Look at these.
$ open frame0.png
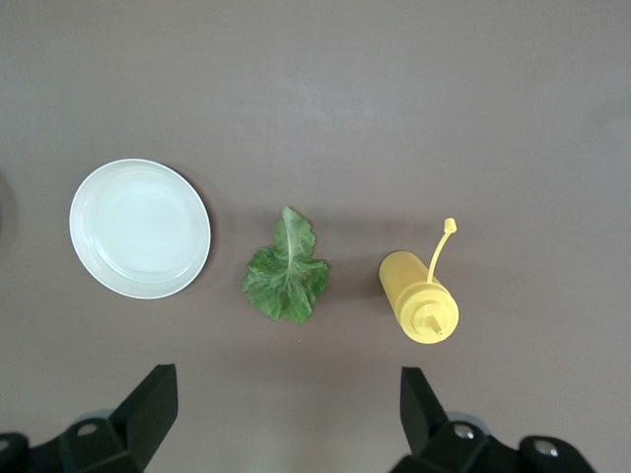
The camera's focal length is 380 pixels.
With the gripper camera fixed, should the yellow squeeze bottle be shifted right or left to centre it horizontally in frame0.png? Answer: Left.
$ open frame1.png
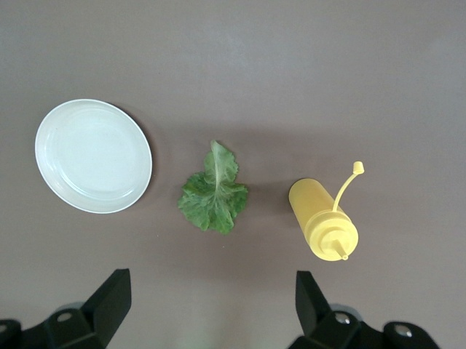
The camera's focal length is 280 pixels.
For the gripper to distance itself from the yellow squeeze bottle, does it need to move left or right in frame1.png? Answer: Left.
